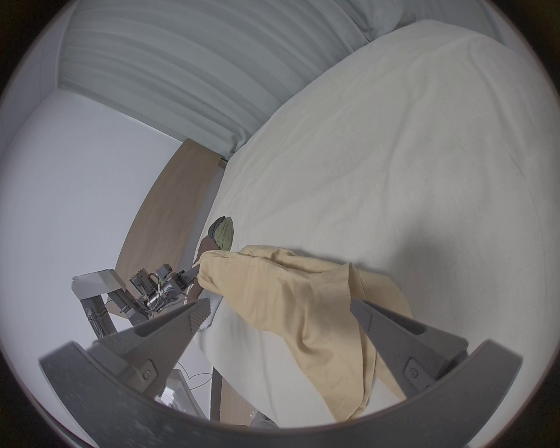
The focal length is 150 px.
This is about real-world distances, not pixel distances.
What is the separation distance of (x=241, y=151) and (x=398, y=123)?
115.4cm

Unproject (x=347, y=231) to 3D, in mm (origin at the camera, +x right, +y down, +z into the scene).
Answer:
(110, 11, 230)

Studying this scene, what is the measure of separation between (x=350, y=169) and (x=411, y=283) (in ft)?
0.732

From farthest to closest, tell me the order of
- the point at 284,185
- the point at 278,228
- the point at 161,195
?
the point at 161,195
the point at 284,185
the point at 278,228

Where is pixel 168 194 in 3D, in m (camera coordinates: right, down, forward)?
(-0.824, -0.219, 0.956)

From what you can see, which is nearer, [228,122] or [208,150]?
[228,122]

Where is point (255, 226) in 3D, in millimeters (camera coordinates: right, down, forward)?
(-74, 7, 469)

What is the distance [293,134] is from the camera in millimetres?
538

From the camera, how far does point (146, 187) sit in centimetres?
90.7

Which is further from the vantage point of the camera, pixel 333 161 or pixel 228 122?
pixel 228 122

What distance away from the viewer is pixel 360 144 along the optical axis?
27.0 cm

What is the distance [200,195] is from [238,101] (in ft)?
2.593

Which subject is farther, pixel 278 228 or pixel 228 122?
pixel 228 122

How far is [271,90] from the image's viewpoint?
2.768ft

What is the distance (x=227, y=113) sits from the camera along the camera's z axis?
99.1cm

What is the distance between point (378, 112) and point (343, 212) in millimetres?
264

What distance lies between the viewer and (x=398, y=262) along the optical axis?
0.155 m

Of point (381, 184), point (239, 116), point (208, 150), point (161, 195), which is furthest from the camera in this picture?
point (208, 150)

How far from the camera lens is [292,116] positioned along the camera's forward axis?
0.643 metres

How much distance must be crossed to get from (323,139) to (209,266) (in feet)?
1.457

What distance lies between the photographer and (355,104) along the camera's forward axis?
32.9cm

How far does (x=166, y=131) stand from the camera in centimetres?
104.9

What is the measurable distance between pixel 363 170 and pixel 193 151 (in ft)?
4.689
